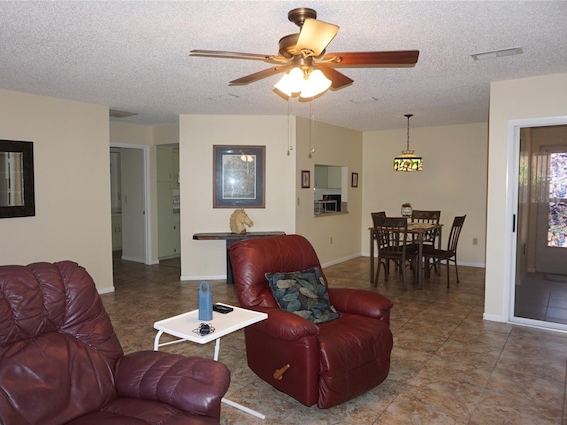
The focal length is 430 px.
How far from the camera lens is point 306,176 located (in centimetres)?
660

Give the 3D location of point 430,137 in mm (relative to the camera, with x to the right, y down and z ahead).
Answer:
(2576, -1316, 7676)

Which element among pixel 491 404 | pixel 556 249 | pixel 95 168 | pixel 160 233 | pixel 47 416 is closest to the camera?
pixel 47 416

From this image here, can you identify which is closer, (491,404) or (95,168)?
(491,404)

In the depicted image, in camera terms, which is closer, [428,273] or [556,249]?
[556,249]

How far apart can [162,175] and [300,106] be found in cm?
327

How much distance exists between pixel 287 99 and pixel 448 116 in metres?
2.77

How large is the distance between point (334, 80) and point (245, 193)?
12.1 feet

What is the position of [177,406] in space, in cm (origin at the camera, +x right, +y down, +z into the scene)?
(-44, 81, 180)

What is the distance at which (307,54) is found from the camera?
237cm

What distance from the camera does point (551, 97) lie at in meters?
4.09

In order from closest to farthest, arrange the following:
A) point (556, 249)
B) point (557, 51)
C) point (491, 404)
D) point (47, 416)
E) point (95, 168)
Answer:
point (47, 416)
point (491, 404)
point (557, 51)
point (556, 249)
point (95, 168)

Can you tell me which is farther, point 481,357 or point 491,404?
point 481,357

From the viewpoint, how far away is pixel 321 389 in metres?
2.58

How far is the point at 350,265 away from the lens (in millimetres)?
7455

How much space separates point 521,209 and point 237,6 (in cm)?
342

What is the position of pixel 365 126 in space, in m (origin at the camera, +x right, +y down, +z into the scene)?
(1.42, -1.49, 7.57)

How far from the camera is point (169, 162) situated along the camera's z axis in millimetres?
7876

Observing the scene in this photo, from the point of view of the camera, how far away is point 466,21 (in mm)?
2732

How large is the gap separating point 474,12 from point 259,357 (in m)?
2.54

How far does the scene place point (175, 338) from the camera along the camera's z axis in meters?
3.85

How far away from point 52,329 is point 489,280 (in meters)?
4.05

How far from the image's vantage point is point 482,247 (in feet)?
24.0
